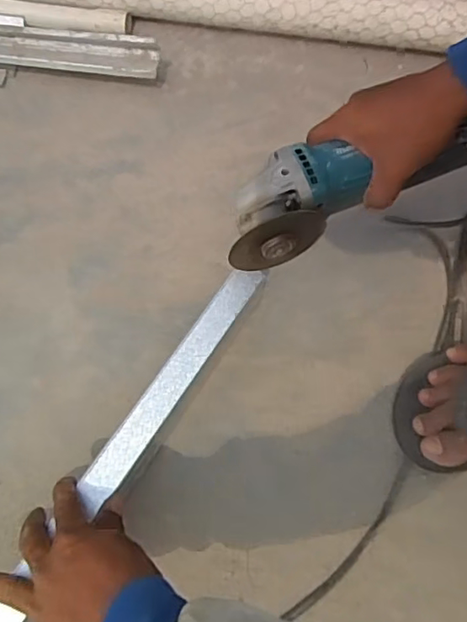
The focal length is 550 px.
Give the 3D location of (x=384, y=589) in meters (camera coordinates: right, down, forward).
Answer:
(0.131, 0.240, 0.530)

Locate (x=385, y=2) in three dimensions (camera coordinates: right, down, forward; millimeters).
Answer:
(193, -394, 668)

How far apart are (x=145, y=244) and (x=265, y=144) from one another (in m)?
0.200

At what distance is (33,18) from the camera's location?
27.87 inches

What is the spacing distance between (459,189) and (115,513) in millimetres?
523

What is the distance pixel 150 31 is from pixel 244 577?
677 mm

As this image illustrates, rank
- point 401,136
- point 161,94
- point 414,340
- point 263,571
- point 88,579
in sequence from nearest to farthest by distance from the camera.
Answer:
point 88,579 < point 401,136 < point 263,571 < point 414,340 < point 161,94

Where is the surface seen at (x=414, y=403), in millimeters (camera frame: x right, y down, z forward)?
(174, 85, 564)

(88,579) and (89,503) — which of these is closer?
(88,579)

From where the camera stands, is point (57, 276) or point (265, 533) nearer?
point (265, 533)

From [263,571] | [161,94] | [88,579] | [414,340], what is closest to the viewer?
[88,579]

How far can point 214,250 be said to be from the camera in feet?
2.063

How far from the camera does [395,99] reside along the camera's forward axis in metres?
0.436

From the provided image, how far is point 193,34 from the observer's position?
72.8 centimetres

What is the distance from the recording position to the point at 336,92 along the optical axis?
0.712 metres

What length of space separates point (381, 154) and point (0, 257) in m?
0.432

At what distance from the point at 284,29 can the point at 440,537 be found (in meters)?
0.614

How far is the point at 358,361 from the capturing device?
600mm

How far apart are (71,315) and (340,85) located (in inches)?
18.14

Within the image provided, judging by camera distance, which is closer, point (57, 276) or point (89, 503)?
point (89, 503)

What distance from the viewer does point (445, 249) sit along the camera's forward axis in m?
0.625

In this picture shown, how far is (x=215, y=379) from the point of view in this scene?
582 mm

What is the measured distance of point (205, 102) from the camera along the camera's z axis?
69.8 centimetres
